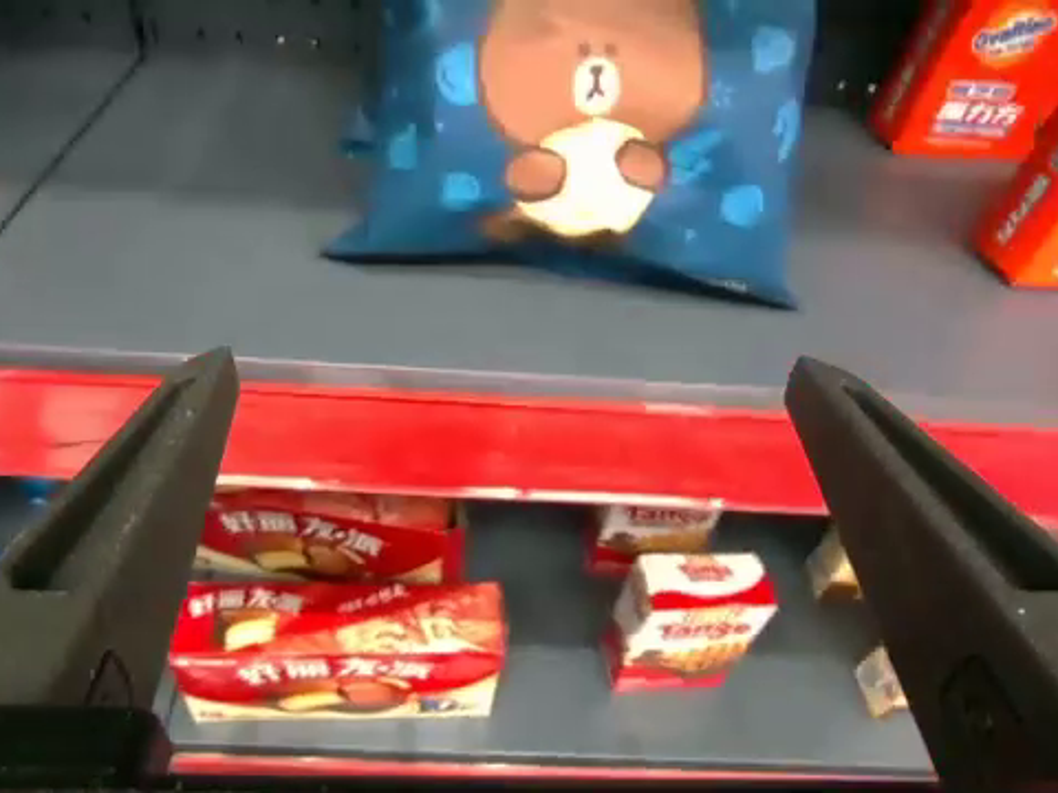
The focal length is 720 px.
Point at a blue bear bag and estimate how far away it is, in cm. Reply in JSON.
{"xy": [580, 124], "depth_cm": 26.7}
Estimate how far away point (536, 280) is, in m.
0.322
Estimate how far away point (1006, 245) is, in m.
0.350
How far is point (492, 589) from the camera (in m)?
0.550
